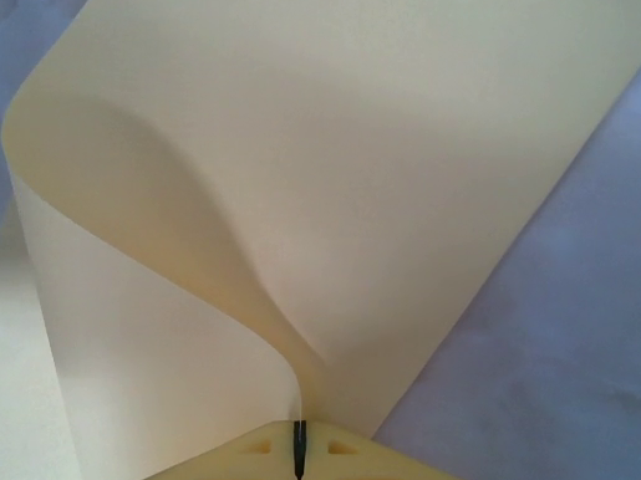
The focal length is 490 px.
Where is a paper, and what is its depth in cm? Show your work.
Position in the image: (314, 154)
Endpoints: (29, 247), (604, 112)
Apparent span = √((604 − 29)² + (247 − 112)²) = 591 px
Real span ≈ 11.6 cm
Distance from the camera = focal length × real span ÷ apparent span = 490 × 11.6 ÷ 591 = 9.6 cm
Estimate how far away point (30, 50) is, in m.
0.11
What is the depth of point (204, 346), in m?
0.10
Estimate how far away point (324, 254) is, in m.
0.09
